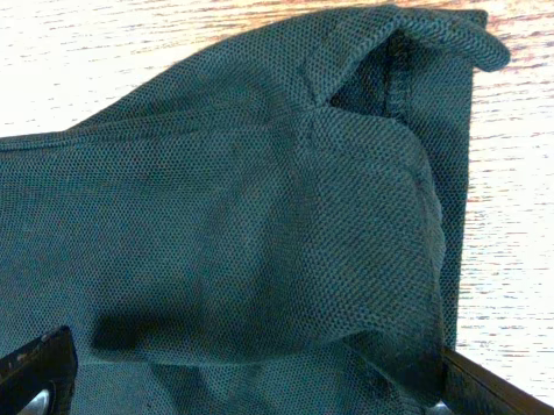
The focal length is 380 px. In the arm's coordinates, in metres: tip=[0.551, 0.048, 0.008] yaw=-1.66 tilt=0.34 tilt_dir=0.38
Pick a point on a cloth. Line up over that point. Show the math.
Cloth: pixel (221, 227)
Spot straight below the gripper: (245, 338)
Error right in the picture ~ -0.007 m
Error up in the picture ~ 0.029 m
Picture right, in the arm's axes = (cos(yaw), sin(yaw)) = (cos(-1.66), sin(-1.66)) = (-0.089, -0.996)
Picture up, in the arm's axes = (-sin(yaw), cos(yaw)) = (0.996, -0.089)
Move = error right * picture right + error up * picture up = -0.007 * (-0.089, -0.996) + 0.029 * (0.996, -0.089) = (0.030, 0.004) m
Goal = tip + move = (0.551, 0.048) + (0.030, 0.004) = (0.581, 0.052) m
Length of the move = sqrt(0.030**2 + 0.004**2) = 0.030 m
Lined up already (within 0.02 m)? 0.030 >= 0.02, so no
